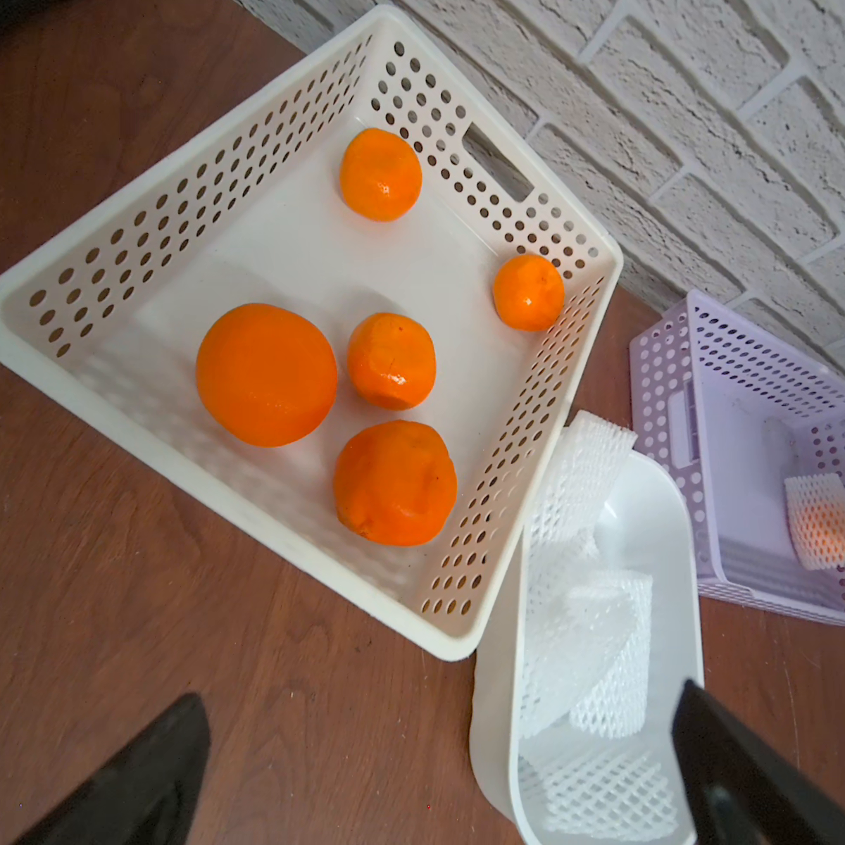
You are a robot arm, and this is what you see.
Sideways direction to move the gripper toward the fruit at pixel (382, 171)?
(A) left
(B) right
(A) left
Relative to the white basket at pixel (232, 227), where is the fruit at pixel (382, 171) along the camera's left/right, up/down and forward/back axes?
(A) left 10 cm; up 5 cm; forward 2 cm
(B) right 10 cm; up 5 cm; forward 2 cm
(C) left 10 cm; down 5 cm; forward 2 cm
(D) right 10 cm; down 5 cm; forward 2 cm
(B) right 10 cm; up 5 cm; forward 2 cm
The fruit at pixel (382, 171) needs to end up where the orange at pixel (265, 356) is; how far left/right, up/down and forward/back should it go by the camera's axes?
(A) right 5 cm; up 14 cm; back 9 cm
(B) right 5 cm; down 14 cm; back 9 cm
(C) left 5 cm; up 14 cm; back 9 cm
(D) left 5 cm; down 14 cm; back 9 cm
(D) left 5 cm; down 14 cm; back 9 cm
